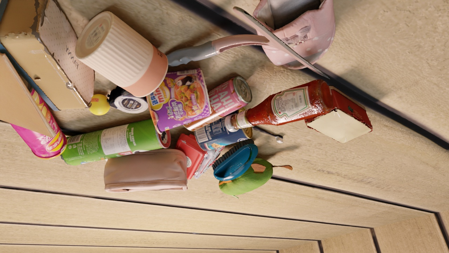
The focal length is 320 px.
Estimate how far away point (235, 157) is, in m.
0.817
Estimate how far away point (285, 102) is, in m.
0.541
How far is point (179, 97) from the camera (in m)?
0.513
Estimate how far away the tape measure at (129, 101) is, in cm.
60.6
